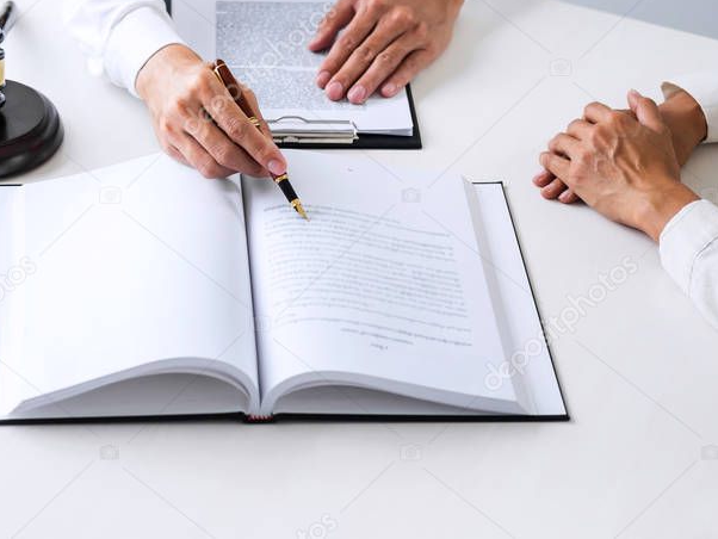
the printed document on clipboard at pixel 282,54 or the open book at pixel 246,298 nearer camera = The open book.
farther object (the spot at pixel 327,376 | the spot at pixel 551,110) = The spot at pixel 551,110.
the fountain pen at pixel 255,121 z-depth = 1.4 metres.
